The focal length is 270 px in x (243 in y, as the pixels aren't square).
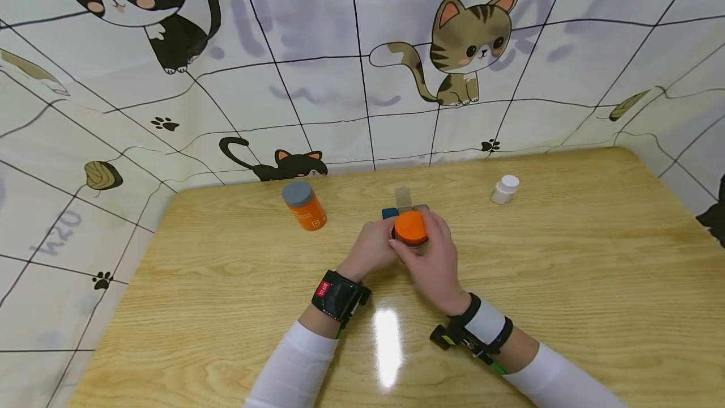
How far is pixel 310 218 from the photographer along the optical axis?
486mm

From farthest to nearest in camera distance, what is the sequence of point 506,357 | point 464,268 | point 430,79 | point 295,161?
point 295,161 > point 464,268 > point 430,79 > point 506,357

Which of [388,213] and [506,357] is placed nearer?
[506,357]

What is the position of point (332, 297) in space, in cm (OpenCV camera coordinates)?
(-3.5, 13.7, 35.8)

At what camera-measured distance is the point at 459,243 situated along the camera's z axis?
0.467 meters

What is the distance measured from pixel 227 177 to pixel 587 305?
0.696 metres

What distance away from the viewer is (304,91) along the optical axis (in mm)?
413

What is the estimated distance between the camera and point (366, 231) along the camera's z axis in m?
0.396

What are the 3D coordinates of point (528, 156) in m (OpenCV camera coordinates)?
(0.354, -0.112, 0.559)

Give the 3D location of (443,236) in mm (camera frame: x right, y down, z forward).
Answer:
(113, 46, 354)

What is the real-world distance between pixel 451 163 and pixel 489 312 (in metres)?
0.367

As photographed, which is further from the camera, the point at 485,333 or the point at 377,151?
the point at 377,151

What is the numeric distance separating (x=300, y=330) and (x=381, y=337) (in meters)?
1.905

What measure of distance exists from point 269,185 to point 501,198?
486mm

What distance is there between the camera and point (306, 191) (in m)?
0.446

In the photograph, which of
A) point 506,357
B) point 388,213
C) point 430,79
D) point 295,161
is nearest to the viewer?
point 506,357

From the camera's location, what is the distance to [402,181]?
0.567 m

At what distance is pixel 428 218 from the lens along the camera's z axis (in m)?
0.367

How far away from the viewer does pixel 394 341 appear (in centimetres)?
172.6

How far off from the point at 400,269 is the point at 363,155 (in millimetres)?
261

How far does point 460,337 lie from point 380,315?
6.485 ft

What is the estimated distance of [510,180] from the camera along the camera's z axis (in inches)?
18.14

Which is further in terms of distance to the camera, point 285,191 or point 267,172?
point 267,172
